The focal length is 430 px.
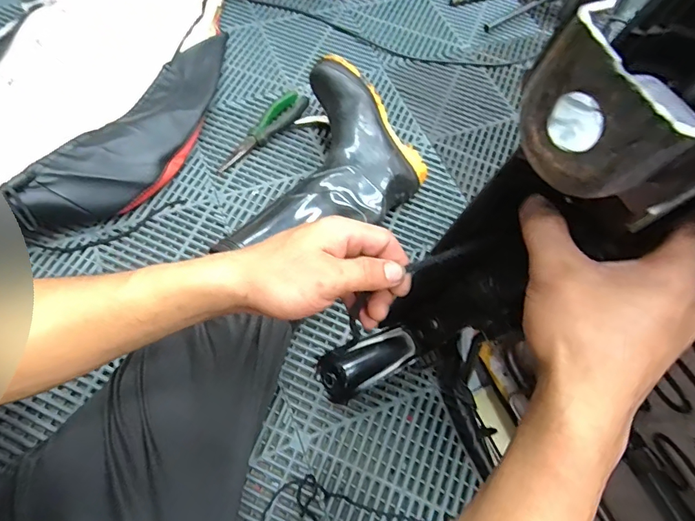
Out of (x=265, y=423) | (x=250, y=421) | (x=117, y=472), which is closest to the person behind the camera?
(x=117, y=472)

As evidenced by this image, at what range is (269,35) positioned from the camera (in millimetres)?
872

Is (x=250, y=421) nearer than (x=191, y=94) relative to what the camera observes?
Yes

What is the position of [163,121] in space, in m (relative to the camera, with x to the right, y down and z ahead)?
(-0.300, -0.226, 0.674)

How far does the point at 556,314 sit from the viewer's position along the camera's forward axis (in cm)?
24.5

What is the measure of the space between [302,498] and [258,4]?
926mm

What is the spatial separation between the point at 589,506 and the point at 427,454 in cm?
36.1

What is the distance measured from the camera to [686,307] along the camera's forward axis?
0.238m

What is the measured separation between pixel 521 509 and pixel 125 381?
36.2 cm

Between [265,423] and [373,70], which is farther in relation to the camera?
[373,70]

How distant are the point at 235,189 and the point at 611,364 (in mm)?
594

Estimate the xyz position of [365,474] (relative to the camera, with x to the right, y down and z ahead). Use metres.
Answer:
(0.021, 0.269, 0.541)

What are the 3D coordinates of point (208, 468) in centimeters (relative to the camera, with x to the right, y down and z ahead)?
(-13.8, 20.5, 41.3)

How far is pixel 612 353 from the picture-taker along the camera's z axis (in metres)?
0.234

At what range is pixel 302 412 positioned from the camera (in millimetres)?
565

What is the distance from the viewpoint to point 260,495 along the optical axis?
0.514m

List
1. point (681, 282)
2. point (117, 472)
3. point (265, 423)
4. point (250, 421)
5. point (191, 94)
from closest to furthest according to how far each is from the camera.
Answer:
point (681, 282) → point (117, 472) → point (250, 421) → point (265, 423) → point (191, 94)

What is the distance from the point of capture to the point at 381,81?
0.841 metres

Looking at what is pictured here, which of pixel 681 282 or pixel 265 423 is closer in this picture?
pixel 681 282

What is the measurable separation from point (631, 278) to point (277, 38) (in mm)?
838

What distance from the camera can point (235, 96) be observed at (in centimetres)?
79.1

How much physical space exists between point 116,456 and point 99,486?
0.027 meters

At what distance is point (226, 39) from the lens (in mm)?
839
